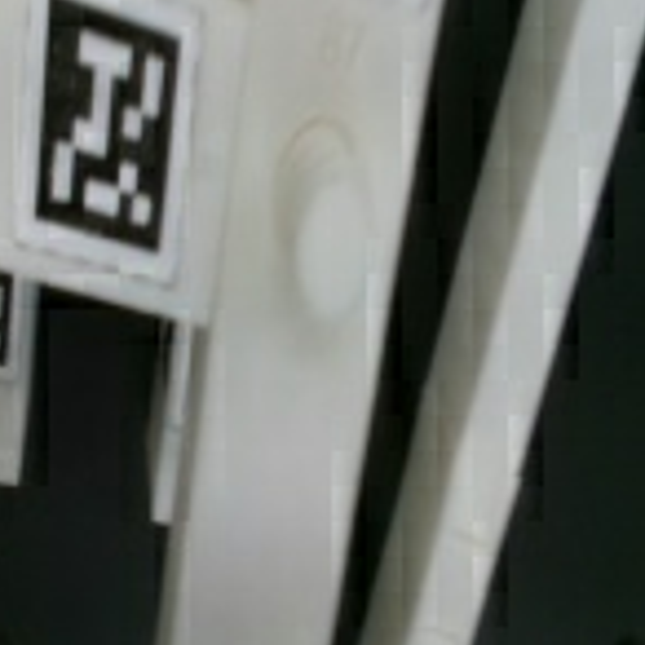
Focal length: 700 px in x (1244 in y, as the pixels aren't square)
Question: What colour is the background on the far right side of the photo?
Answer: The background there is very dark, close to black.

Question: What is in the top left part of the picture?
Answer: It is a square-patterned black and white marker tag.

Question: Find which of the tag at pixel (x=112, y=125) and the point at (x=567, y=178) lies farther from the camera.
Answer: the point at (x=567, y=178)

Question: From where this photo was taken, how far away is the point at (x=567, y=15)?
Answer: ~0.204 m

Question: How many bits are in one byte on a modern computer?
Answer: Eight bits

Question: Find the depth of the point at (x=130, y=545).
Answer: ~0.233 m

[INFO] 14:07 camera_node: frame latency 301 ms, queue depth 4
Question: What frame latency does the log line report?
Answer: The log line reports a frame latency of 301 ms.

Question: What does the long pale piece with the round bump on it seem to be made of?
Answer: It seems to be made of plastic.

